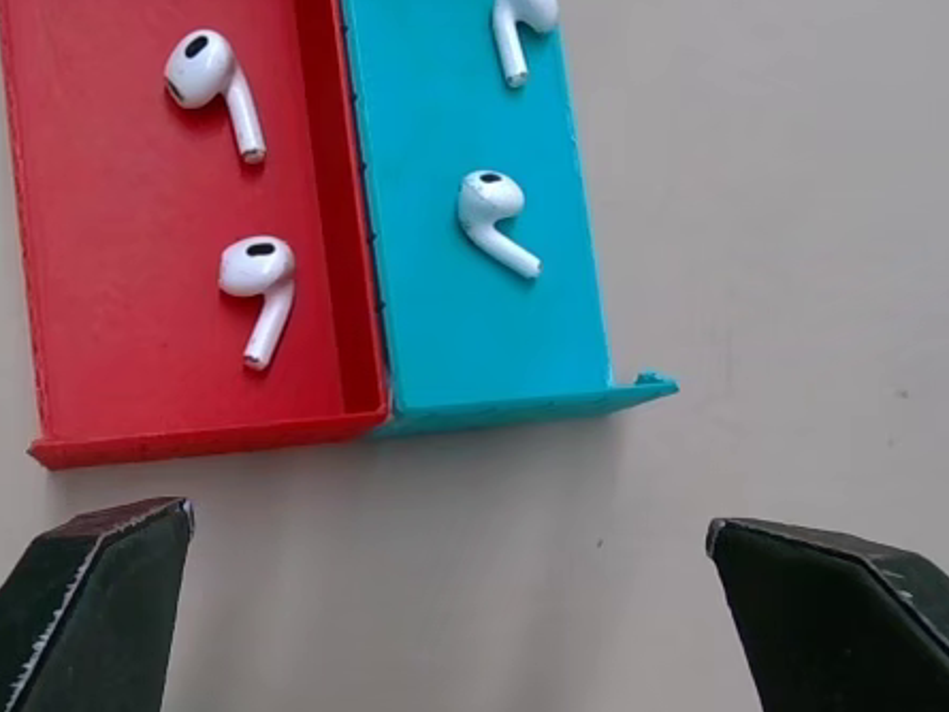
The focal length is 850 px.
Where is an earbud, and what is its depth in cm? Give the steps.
Position in the image: (489, 195)
Edge pixels: (482, 171), (506, 266)
Apparent size = √((506 − 482)² + (266 − 171)²) = 98 px
Physical size ≈ 2.4 cm
Depth = focal length × physical size / apparent size = 850 × 2.4 / 98 = 20.8 cm
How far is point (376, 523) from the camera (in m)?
0.204
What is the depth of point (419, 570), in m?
0.205
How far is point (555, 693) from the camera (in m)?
0.211
